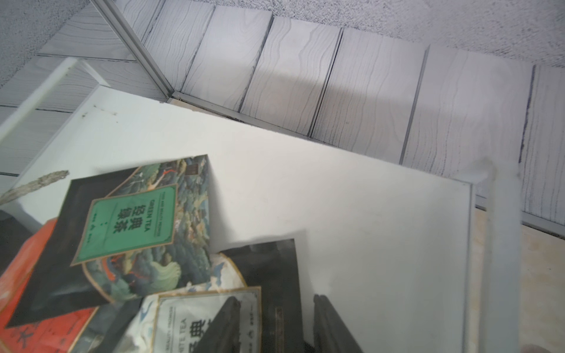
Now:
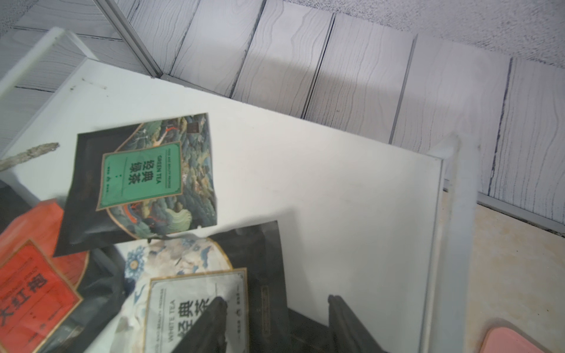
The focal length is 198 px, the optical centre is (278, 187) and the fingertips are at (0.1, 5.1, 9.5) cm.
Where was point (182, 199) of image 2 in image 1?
[171, 249]
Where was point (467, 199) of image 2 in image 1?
[509, 239]
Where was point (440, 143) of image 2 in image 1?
[468, 167]
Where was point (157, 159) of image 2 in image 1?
[150, 204]
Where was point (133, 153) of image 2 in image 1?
[125, 198]
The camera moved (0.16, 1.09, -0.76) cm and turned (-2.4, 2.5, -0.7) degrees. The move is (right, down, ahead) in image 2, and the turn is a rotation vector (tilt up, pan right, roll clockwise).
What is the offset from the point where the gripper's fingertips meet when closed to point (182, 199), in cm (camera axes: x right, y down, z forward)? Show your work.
In image 1: (171, 249)
Lens distortion: small, but non-square pixels can throw off triangulation
Estimated depth ≈ 12.2 cm
Right of the camera = (x − centre x) × depth ÷ focal length = (182 − 278) × 12.2 ÷ 198 = -5.9 cm
Down from the camera = (y − centre y) × depth ÷ focal length = (199 − 187) × 12.2 ÷ 198 = 0.7 cm
Offset = (right, down, depth) − fingertips = (-5.9, 0.7, 12.2) − (0.1, 5.1, 9.5) = (-6.0, -4.4, 2.7) cm
Between the fingers? no
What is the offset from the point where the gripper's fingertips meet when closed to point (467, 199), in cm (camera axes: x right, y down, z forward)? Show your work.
In image 1: (509, 239)
Lens distortion: small, but non-square pixels can throw off triangulation
Estimated depth ≈ 9.0 cm
Right of the camera = (x − centre x) × depth ÷ focal length = (467 − 278) × 9.0 ÷ 198 = 8.6 cm
Down from the camera = (y − centre y) × depth ÷ focal length = (199 − 187) × 9.0 ÷ 198 = 0.5 cm
Offset = (right, down, depth) − fingertips = (8.6, 0.5, 9.0) − (0.1, 5.1, 9.5) = (8.5, -4.6, -0.5) cm
Between the fingers? no
